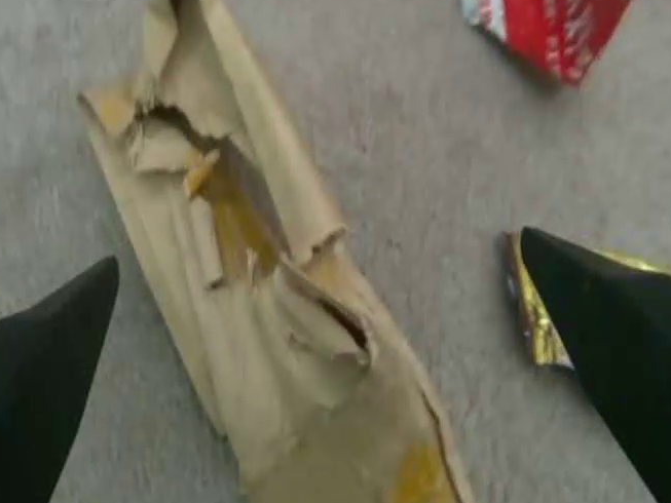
<question>Compare the spot at pixel [291, 501] with the spot at pixel [530, 11]: which one is closer to the camera?</question>
<answer>The spot at pixel [291, 501] sits closer.</answer>
<question>Compare the spot at pixel [512, 4] with the spot at pixel [403, 256]: which one is closer to the camera?</question>
<answer>The spot at pixel [403, 256] sits closer.</answer>
<question>Compare the spot at pixel [630, 62] with the spot at pixel [73, 232]: which one is closer to the camera?</question>
<answer>The spot at pixel [73, 232] sits closer.</answer>
<question>Give me the direct distance from the spot at pixel [530, 11] to the spot at pixel [403, 256]. Round it.</question>
<answer>That's roughly 12 cm.</answer>
<question>Depth of the spot at pixel [191, 122] from the viewer? Round it.</question>
<answer>Maybe 17 cm.</answer>
